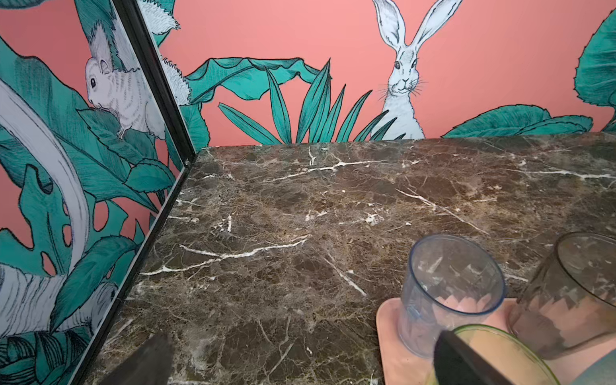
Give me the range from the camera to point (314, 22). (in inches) ~20.8 in.
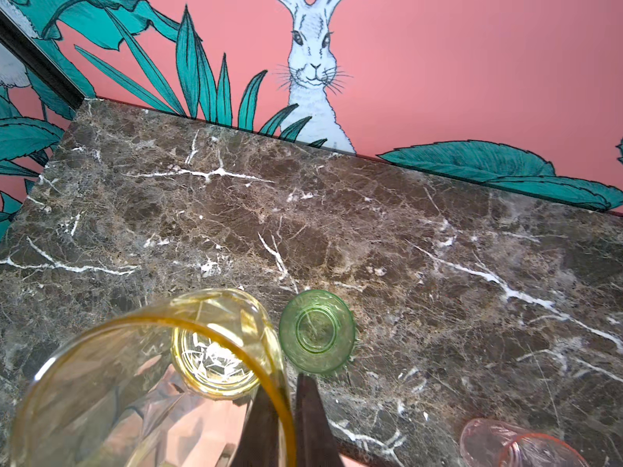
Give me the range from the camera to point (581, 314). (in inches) ~15.0 in.
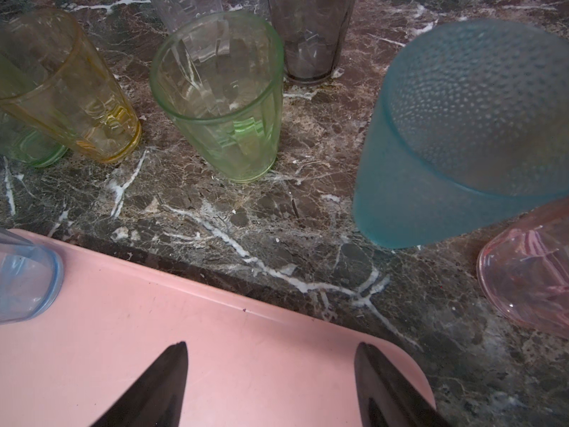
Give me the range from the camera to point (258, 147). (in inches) ~6.9 in.
